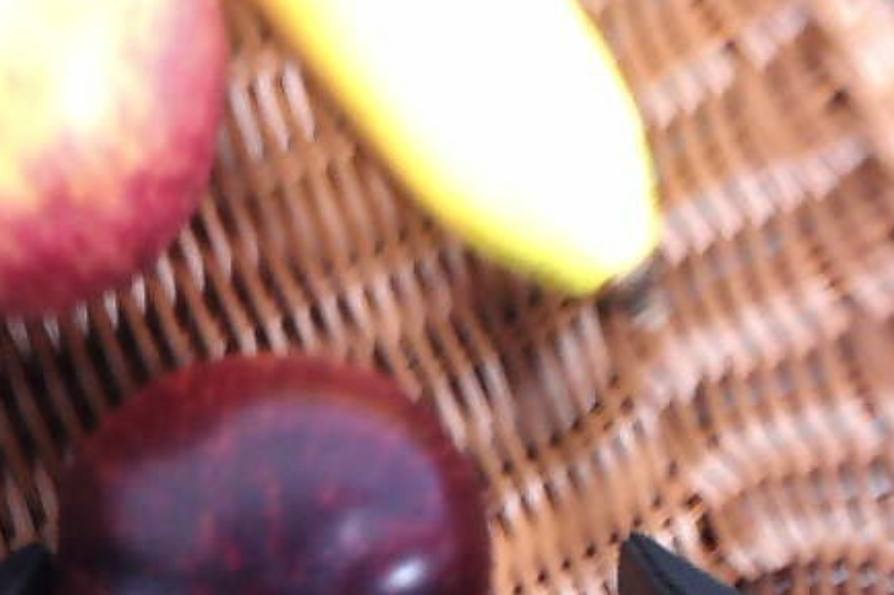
Using the round dark maroon plum as the anchor, say whether the brown wicker basket near (783, 423) is right or left of it in the image. -> right
would the brown wicker basket near (783, 423) travel farther from the camera or closer to it on its way to the round dark maroon plum? -> closer
On screen, must the round dark maroon plum move down or up to reach the brown wicker basket near (783, 423)? -> up
